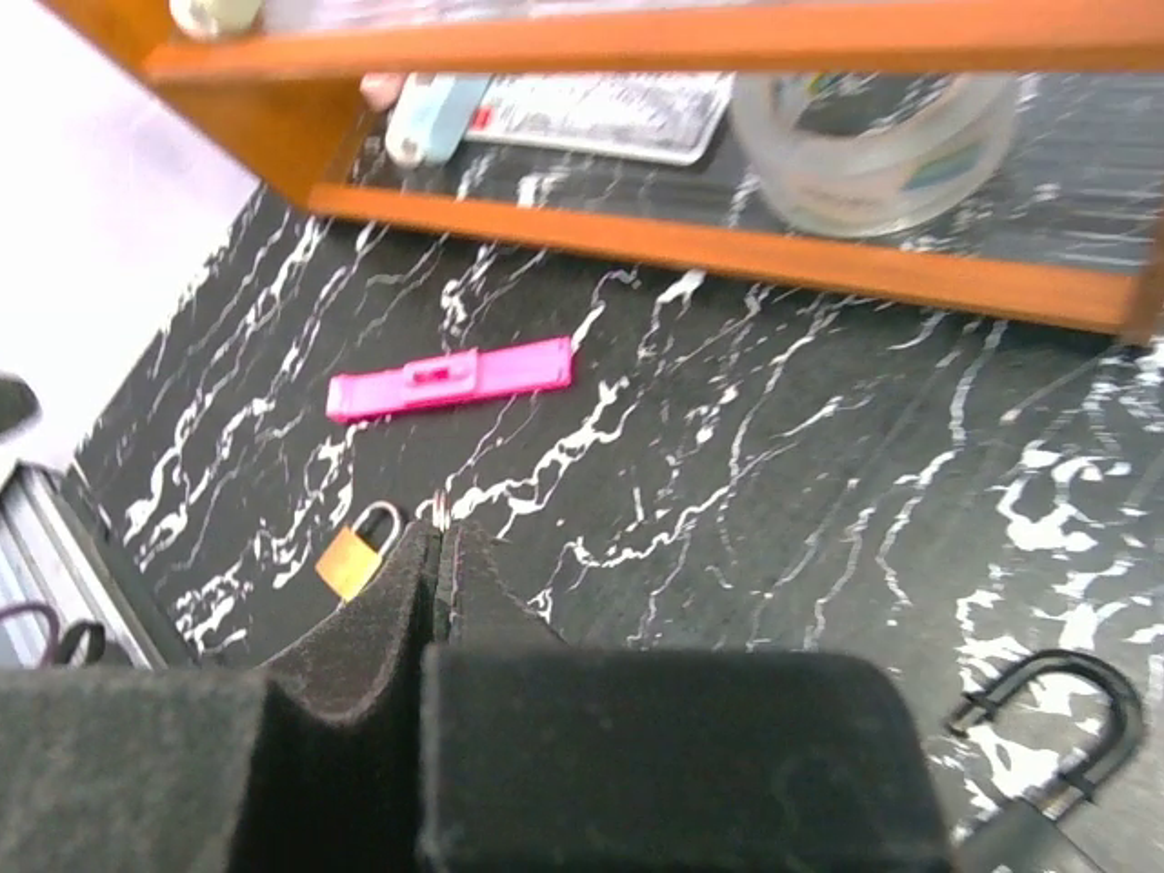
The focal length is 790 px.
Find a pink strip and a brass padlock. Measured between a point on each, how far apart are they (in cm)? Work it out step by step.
Pink strip: at (464, 377), depth ≈ 44.2 cm
Brass padlock: at (346, 564), depth ≈ 44.0 cm
Offset across the image ≈ 12.3 cm
Depth offset = 44.2 - 44.0 = 0.2 cm
Straight-line distance = √(offset across the image² + depth offset²) = √(12.3² + 0.2²) = 12.3 cm
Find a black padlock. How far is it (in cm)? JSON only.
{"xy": [1015, 832], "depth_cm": 24.9}
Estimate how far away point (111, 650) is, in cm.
53.1
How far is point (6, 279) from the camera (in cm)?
59.2
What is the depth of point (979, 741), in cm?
27.9
